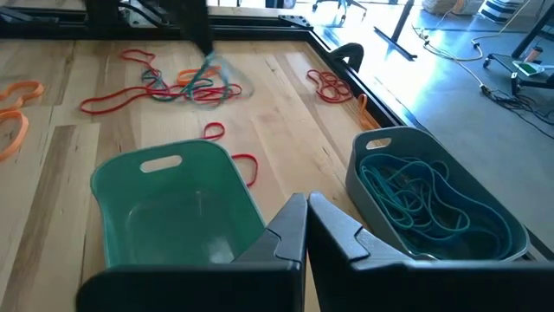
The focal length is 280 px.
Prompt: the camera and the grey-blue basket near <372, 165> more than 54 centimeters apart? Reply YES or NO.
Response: NO.

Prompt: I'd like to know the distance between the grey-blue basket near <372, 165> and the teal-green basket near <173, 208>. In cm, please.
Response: Looks like 20.5 centimeters.

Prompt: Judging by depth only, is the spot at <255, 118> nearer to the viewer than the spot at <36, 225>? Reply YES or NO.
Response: NO.

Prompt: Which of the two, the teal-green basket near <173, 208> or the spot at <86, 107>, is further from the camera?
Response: The spot at <86, 107> lies farther out.

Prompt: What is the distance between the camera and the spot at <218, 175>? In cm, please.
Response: The spot at <218, 175> sits about 25.5 centimeters away.

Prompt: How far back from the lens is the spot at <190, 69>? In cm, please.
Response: 43.6 centimeters, roughly.

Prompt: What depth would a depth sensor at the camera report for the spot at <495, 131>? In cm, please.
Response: That's 211.6 centimeters.

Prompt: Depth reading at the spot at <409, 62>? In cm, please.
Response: Roughly 279.5 centimeters from the viewpoint.

